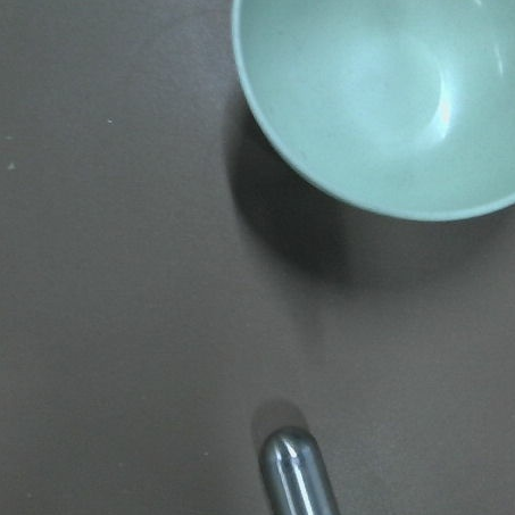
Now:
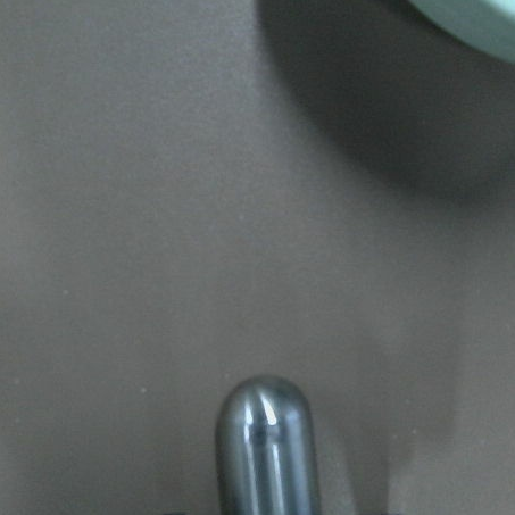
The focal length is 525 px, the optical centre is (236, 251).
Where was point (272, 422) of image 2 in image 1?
[293, 455]
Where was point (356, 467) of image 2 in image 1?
[358, 477]
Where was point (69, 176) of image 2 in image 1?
[130, 320]
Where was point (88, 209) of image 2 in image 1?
[145, 338]
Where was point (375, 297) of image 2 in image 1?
[345, 357]
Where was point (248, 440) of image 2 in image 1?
[281, 470]
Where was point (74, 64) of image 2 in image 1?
[121, 248]
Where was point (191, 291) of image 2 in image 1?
[223, 379]
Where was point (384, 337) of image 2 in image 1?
[357, 383]
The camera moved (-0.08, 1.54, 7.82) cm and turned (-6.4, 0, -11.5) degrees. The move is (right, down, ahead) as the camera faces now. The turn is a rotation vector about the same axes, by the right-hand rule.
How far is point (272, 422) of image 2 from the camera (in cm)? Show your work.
In image 1: (293, 455)
Lens distortion: small
Without the rotation = (293, 455) rotated by (6.4, 0, 11.5) degrees = (256, 397)
Shift in y = 397 − 422 = -25 px
Pixels from centre = 397 − 251 = 146 px
Depth = (focal length × move down − pixels from centre × move ahead) ÷ shift = (525 × 1.54 − 146 × 7.82) ÷ (-25) = (808.5 − 1141.72) ÷ (-25) = -333.22 ÷ (-25) = 13.3 cm
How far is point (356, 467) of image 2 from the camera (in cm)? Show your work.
In image 1: (358, 477)
Lens distortion: small
Without the rotation = (358, 477) rotated by (6.4, 0, 11.5) degrees = (313, 429)
Shift in x = 313 − 356 = -43 px
Pixels from centre = 313 − 236 = 77 px
Depth = (focal length × move right − pixels from centre × move ahead) ÷ shift = (525 × (-0.08) − 77 × 7.82) ÷ (-43) = (-42 − 602.14) ÷ (-43) = -644.14 ÷ (-43) = 15.0 cm
